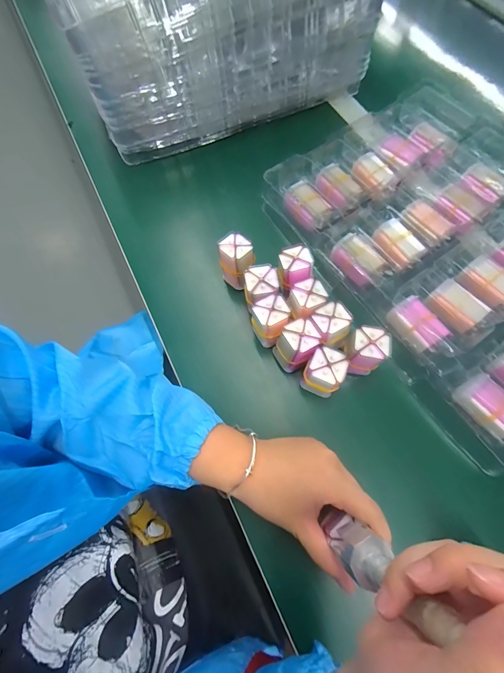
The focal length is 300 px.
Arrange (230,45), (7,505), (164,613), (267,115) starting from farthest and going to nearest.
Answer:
(267,115) → (230,45) → (164,613) → (7,505)

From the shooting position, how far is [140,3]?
1.055ft

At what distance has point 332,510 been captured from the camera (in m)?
0.259

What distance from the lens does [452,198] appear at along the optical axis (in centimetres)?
38.1

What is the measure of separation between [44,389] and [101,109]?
36.1 cm

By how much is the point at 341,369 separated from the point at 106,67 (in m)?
0.423

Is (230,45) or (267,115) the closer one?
(230,45)

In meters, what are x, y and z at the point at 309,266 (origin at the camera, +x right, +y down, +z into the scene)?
(0.060, -0.073, 0.314)

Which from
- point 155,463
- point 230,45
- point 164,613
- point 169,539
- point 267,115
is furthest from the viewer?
point 267,115

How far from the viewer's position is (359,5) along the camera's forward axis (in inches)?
15.63

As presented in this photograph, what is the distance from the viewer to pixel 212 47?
0.372 metres

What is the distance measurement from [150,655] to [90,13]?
60.1 centimetres

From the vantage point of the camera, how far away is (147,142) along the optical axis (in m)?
0.428

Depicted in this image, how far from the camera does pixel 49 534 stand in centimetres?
16.7

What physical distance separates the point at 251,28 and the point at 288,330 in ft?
1.266

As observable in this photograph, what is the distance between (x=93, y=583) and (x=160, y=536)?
0.390ft

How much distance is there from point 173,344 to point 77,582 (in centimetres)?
21.4

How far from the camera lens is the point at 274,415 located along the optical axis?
1.098 ft

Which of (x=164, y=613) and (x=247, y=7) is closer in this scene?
(x=164, y=613)

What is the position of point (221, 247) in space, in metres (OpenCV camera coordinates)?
(-0.033, -0.097, 0.326)

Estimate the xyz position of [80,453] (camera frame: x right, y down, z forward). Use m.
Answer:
(-0.143, 0.097, 0.249)

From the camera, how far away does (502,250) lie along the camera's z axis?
1.149ft
